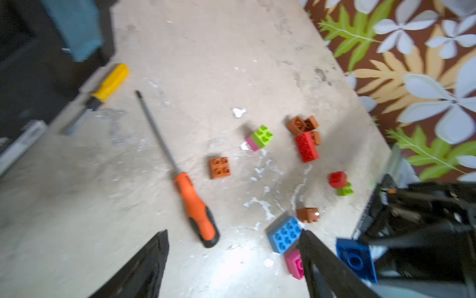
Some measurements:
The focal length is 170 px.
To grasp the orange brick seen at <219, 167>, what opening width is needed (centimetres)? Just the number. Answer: 4
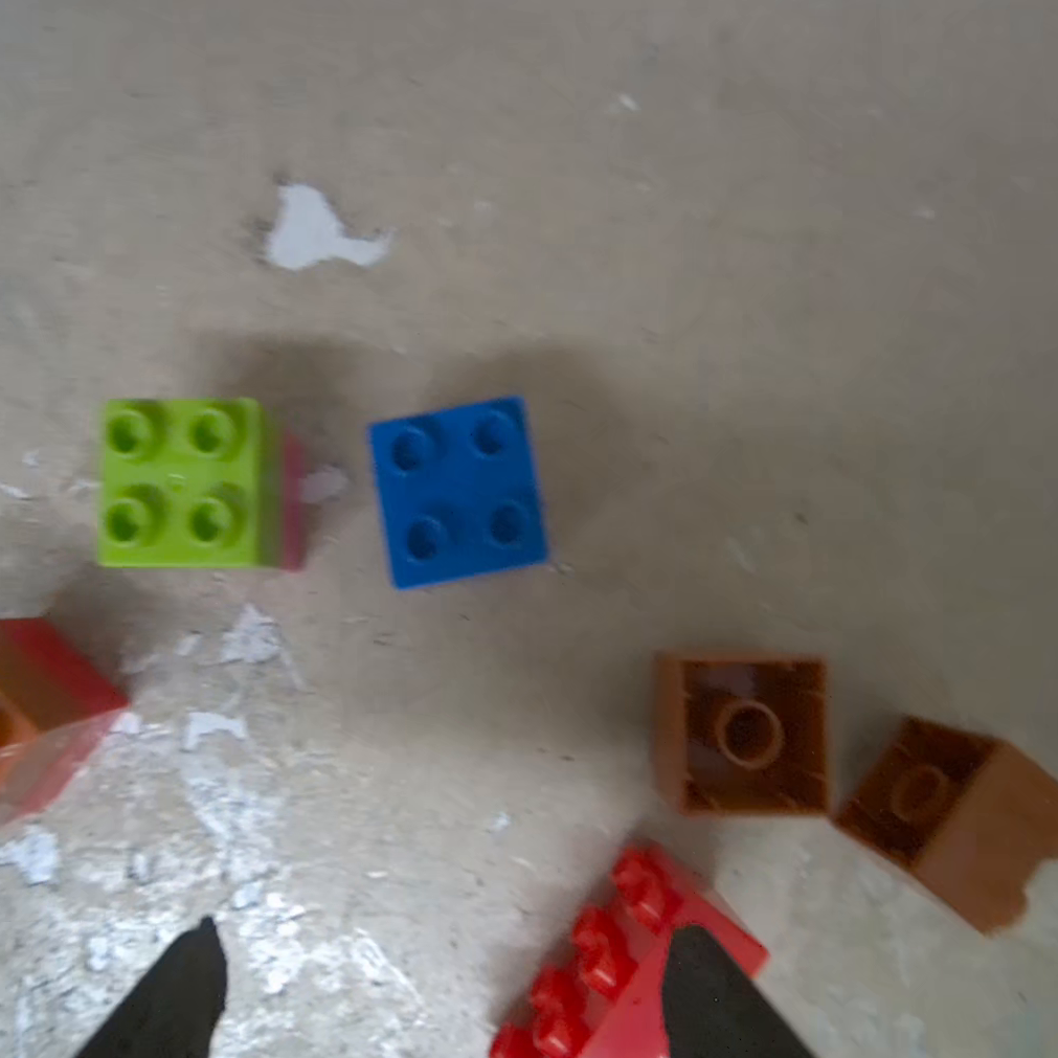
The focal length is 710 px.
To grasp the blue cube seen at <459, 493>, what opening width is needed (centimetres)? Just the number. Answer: 3
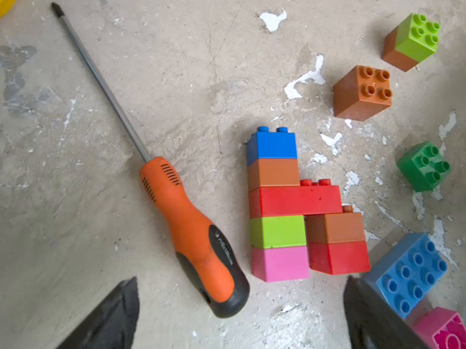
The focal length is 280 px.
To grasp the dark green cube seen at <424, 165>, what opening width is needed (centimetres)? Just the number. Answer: 4
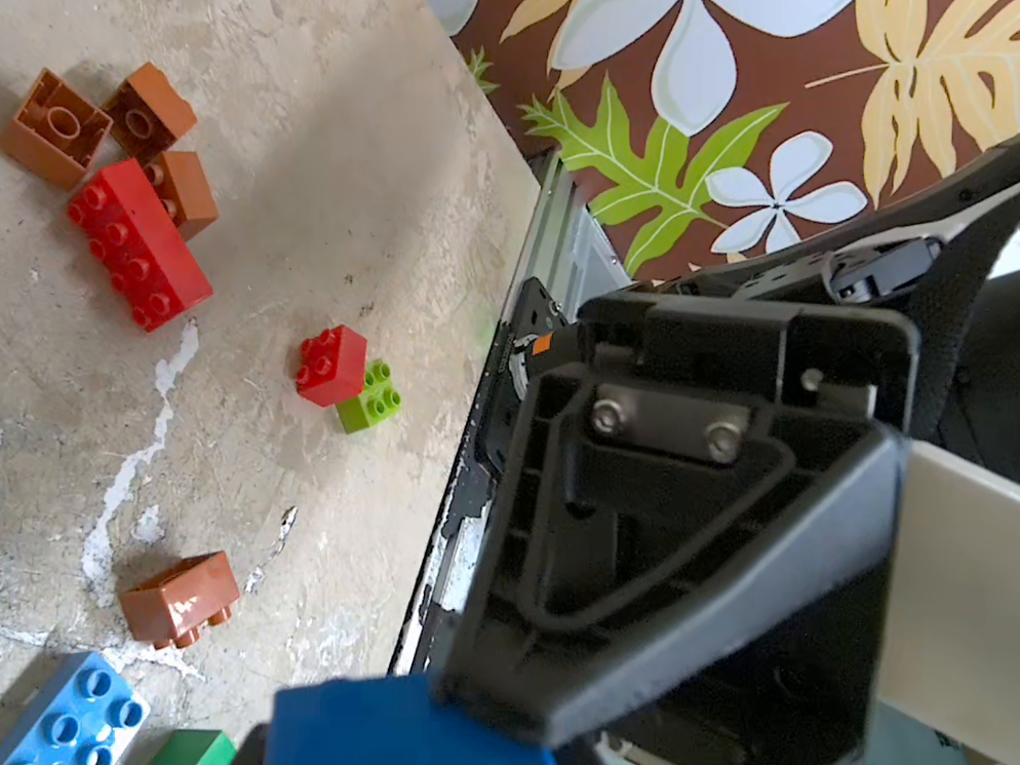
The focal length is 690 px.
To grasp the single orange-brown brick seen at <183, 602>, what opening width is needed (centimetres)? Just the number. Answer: 3
